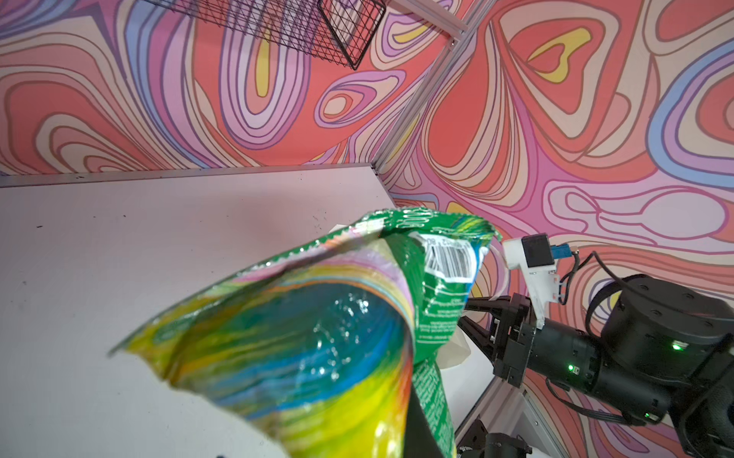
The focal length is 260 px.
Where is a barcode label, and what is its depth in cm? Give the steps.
Position in the image: (449, 262)
Opposite edges: (443, 279), (447, 238)
Size in pixels = √((447 − 443)² + (279 − 238)²) = 41 px
Real size ≈ 1.5 cm
Depth = focal length × real size ÷ size in pixels = 260 × 1.5 ÷ 41 = 9.5 cm
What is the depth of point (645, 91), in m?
0.46
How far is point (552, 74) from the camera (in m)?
0.56
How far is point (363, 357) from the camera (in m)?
0.06
